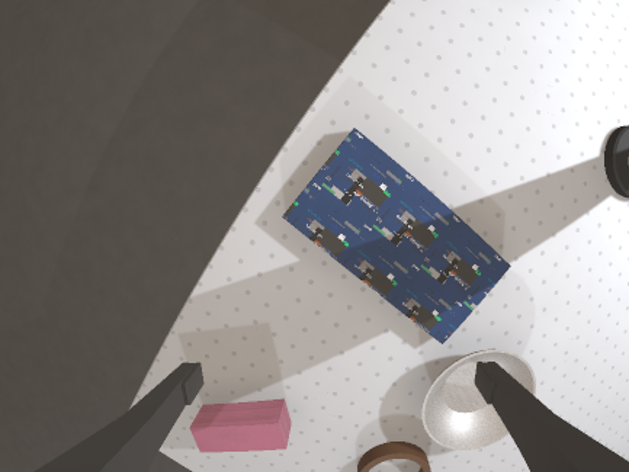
| depth reading for the box at pixel <397, 237> | 35.2 cm |
| farther one between the spot at pixel <26, 151> and the spot at pixel <413, 263> | the spot at pixel <26, 151> |
| camera-to-bowl at pixel <465, 407> distance | 40.0 cm |
| distance between the block at pixel <241, 426> and the box at pixel <397, 237> | 26.0 cm |
| distant one of the block at pixel <241, 426>, the spot at pixel <238, 61> | the spot at pixel <238, 61> |
